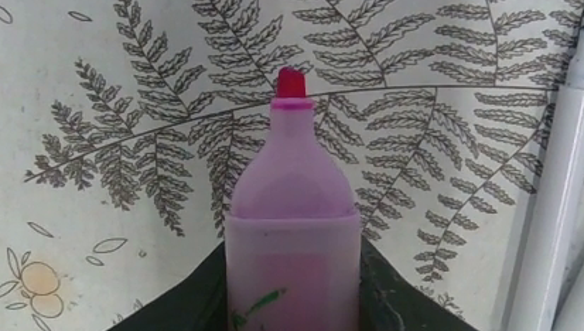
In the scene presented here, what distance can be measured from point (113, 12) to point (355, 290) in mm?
82

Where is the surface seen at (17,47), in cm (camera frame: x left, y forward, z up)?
(6.3, 14.2, 2.7)

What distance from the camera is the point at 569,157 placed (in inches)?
5.55

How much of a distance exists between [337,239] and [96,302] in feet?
0.264

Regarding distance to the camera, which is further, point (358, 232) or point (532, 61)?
point (532, 61)

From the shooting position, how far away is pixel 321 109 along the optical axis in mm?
142

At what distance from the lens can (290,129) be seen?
0.366 ft

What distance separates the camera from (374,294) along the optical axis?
10.2cm

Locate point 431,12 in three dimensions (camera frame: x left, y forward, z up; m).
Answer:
(-0.031, 0.135, 0.034)

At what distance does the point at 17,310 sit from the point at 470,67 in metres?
0.130

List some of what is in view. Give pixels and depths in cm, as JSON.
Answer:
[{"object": "thick pink highlighter", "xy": [292, 252], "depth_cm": 10.9}]

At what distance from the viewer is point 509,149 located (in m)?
0.142

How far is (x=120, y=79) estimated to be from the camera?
143mm

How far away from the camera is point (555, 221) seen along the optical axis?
5.75 inches

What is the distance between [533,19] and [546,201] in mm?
43

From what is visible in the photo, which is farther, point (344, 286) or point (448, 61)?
point (448, 61)

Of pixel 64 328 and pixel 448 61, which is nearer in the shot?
pixel 448 61

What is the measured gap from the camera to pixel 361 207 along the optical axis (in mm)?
148
